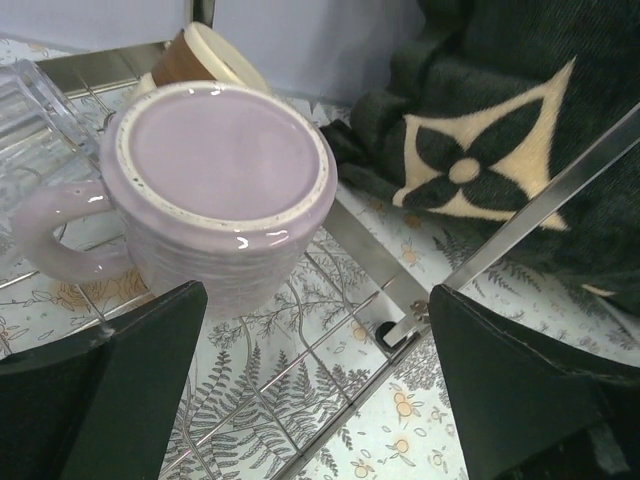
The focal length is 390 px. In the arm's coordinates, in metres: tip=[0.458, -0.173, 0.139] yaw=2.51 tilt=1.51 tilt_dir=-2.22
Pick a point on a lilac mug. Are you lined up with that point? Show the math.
Lilac mug: pixel (218, 180)
Where the gripper would land, going straight down: (249, 387)
Offset right in the picture: about -0.042 m
Offset up in the picture: about 0.041 m
Picture right, in the arm's axes = (cos(yaw), sin(yaw)) = (cos(2.51), sin(2.51)) = (-0.807, 0.590)
Picture up, in the arm's axes = (-sin(yaw), cos(yaw)) = (-0.590, -0.807)
Move = offset right * picture right + offset up * picture up = -0.042 * (-0.807, 0.590) + 0.041 * (-0.590, -0.807) = (0.010, -0.058) m
Goal = tip + move = (0.458, -0.173) + (0.010, -0.058) = (0.468, -0.231) m
Distance to move = sqrt(0.010^2 + (-0.058)^2) = 0.059 m
Lined up (within 0.02 m)? 0.059 >= 0.02, so no
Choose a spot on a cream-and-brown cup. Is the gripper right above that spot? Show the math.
Cream-and-brown cup: pixel (198, 54)
Where the gripper would land, going straight down: (249, 387)
Offset right in the picture: about -0.067 m
Offset up in the picture: about 0.129 m
Picture right, in the arm's axes = (cos(yaw), sin(yaw)) = (cos(2.51), sin(2.51)) = (-0.807, 0.590)
Picture up, in the arm's axes = (-sin(yaw), cos(yaw)) = (-0.590, -0.807)
Move = offset right * picture right + offset up * picture up = -0.067 * (-0.807, 0.590) + 0.129 * (-0.590, -0.807) = (-0.022, -0.144) m
Goal = tip + move = (0.458, -0.173) + (-0.022, -0.144) = (0.436, -0.317) m
Distance to move = sqrt((-0.022)^2 + (-0.144)^2) = 0.146 m
Lined up (within 0.02 m)? 0.146 >= 0.02, so no
